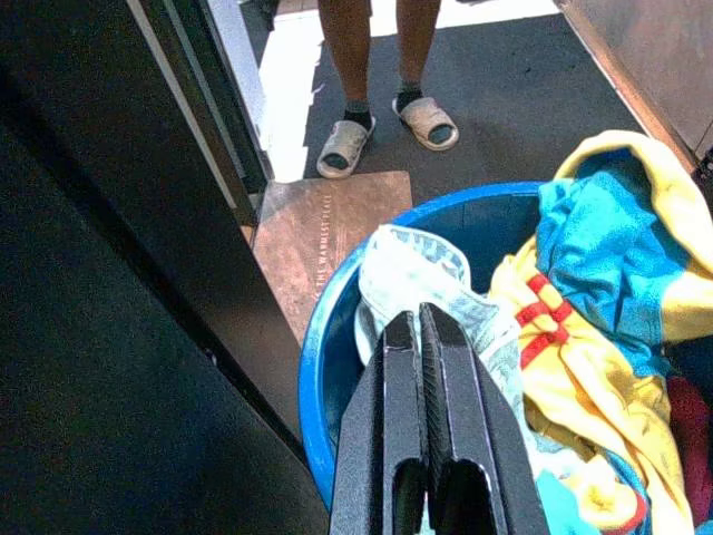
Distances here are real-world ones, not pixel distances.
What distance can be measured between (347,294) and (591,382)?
17.7 cm

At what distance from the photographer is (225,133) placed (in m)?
1.08

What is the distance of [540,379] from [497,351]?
0.258 feet

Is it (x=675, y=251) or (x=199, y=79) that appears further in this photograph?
(x=199, y=79)

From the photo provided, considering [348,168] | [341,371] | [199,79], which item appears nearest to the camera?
[341,371]

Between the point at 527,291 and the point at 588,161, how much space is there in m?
0.10

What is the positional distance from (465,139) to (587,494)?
3.684ft

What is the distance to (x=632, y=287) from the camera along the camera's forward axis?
31.5cm

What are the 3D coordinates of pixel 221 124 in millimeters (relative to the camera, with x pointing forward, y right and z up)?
(1056, -323, 330)

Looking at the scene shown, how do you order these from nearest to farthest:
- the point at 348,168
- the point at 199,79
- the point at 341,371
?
1. the point at 341,371
2. the point at 199,79
3. the point at 348,168

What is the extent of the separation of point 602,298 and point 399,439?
30.3cm

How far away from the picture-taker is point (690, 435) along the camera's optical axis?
0.33 metres

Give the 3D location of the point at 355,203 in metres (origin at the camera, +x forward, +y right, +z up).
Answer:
(1.149, -0.011, 0.159)

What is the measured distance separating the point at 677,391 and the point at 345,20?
96.1cm

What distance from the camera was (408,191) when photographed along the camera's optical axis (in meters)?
1.16

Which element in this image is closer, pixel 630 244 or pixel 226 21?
pixel 630 244

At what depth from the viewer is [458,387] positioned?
0.260ft

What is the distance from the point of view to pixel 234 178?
1.05m

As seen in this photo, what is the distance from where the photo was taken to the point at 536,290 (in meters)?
0.34

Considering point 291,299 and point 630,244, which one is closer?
point 630,244

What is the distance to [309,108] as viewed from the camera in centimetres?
147.1

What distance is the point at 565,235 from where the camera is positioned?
324 mm

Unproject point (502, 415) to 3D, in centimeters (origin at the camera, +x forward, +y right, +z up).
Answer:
(7.7, 2.4, -2.5)
